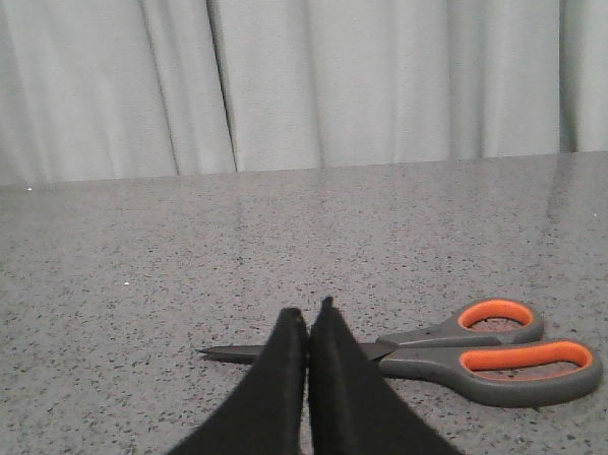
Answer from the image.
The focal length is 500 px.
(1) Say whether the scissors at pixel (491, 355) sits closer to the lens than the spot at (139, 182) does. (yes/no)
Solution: yes
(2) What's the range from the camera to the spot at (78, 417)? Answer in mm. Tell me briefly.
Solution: I'd estimate 244 mm.
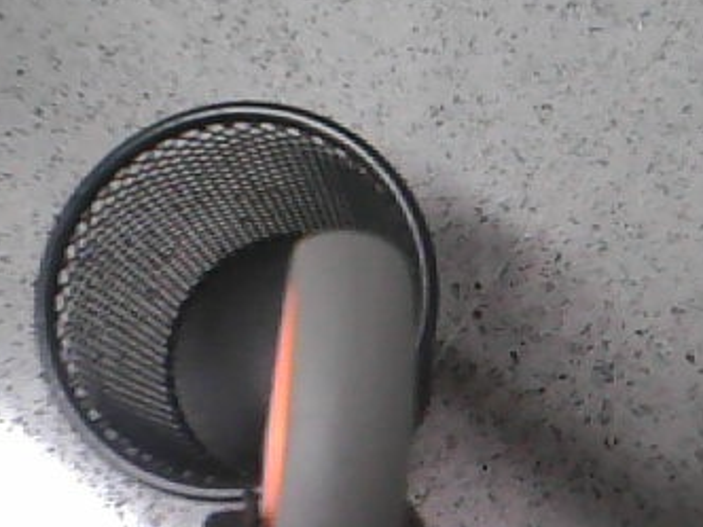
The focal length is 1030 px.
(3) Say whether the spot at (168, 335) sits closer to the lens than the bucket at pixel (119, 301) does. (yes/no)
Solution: no
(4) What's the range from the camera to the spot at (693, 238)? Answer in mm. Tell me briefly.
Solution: I'd estimate 316 mm.
